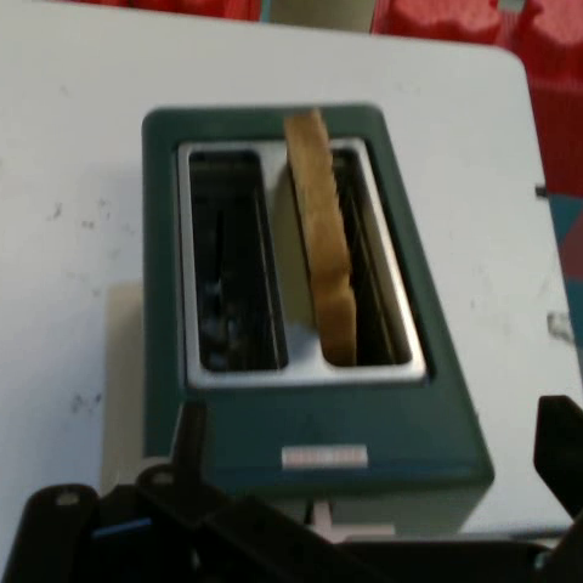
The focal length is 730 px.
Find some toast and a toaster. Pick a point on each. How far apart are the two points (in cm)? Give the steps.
Toast: pixel (321, 232), depth ≈ 27.6 cm
Toaster: pixel (430, 402), depth ≈ 28.1 cm
Offset in the image plane ≈ 7.7 cm
Depth offset = 28.1 - 27.6 = 0.5 cm
Distance = √(offset in the image plane² + depth offset²) = √(7.7² + 0.5²) = 7.7 cm
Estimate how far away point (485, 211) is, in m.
0.58
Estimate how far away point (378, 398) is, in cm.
28.1
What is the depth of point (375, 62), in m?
0.70
